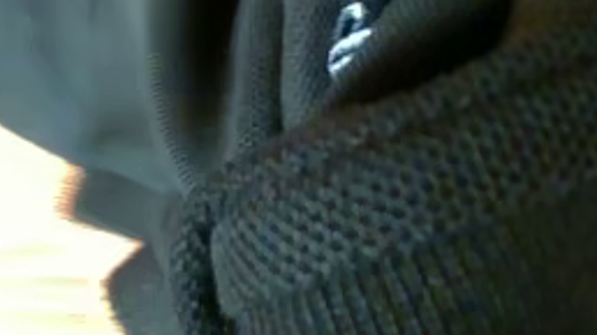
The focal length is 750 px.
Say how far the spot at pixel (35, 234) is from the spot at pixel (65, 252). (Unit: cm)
about 1.8 cm
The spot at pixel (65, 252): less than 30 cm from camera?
no
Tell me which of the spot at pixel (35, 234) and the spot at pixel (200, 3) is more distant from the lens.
the spot at pixel (35, 234)
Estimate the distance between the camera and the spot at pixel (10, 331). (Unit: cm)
about 41.9 cm
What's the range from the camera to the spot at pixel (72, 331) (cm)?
about 39.8 cm
